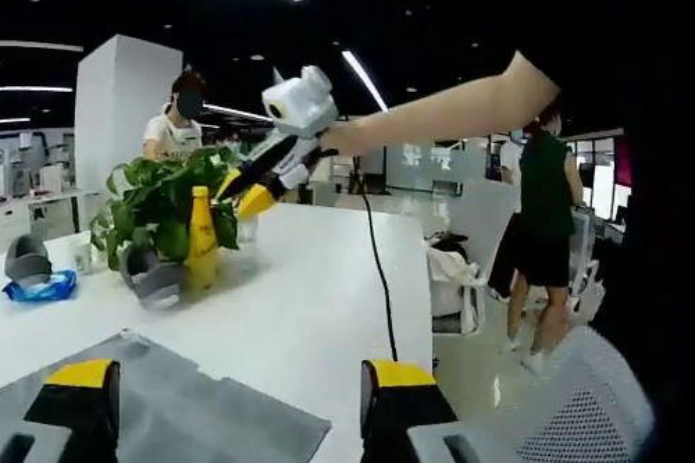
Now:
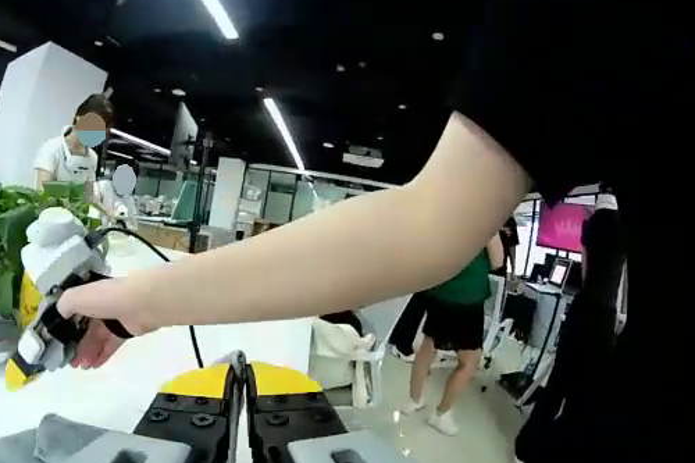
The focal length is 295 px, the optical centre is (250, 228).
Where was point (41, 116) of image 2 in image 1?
[128, 101]
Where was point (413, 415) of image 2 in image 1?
[509, 354]
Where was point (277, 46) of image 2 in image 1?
[344, 0]
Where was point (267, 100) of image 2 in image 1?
[345, 53]
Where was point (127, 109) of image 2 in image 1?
[208, 81]
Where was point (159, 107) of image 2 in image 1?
[237, 76]
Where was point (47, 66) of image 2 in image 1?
[122, 55]
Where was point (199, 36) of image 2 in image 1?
[266, 3]
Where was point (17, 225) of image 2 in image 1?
[183, 184]
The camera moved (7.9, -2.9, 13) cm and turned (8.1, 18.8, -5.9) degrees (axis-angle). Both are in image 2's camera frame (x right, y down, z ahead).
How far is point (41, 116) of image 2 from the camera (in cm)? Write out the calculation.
In image 1: (128, 101)
Lens distortion: too large to triangulate
Depth by eye ≈ 238.4 cm
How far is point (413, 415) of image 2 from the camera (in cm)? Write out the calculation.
In image 1: (509, 354)
Lens distortion: too large to triangulate
Depth by eye ≈ 133.6 cm
